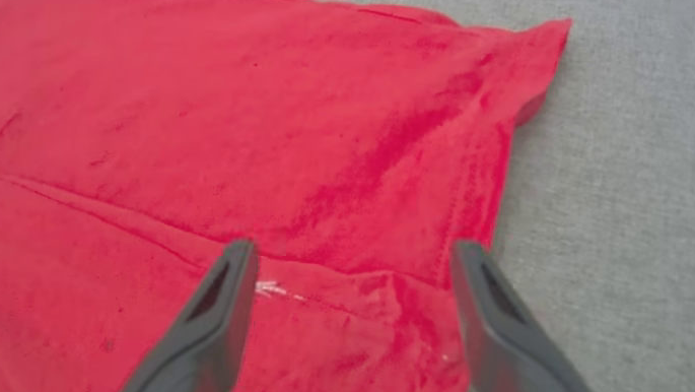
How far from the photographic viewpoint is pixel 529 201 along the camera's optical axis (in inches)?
7.35

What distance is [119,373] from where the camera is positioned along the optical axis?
16.0 centimetres

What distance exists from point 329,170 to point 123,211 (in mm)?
84

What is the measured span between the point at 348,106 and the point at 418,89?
3.1 centimetres

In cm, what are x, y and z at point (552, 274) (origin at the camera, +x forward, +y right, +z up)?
(16.9, 7.1, -2.7)

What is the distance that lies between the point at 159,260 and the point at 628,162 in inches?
7.22

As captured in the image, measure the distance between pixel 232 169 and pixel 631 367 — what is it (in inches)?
6.38

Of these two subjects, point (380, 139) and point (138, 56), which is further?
point (138, 56)

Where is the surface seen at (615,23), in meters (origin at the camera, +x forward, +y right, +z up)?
(0.245, 0.131, 0.084)

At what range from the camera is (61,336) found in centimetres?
17.0

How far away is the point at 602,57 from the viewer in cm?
23.0

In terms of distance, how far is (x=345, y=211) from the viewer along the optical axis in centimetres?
18.9

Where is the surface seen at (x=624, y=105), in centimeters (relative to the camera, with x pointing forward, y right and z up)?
(21.1, 11.7, 3.9)

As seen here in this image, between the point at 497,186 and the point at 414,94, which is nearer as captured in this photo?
the point at 497,186

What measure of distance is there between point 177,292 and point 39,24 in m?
0.216

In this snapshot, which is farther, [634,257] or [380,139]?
[380,139]

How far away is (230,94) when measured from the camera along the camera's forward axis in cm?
23.4

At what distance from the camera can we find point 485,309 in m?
0.084

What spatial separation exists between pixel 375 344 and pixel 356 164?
0.248 feet

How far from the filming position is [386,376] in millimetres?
151

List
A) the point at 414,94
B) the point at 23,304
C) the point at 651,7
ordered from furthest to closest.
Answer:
1. the point at 651,7
2. the point at 414,94
3. the point at 23,304

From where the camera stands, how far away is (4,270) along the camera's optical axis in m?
0.187

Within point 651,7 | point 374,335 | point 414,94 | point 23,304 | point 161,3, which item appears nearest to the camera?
point 374,335
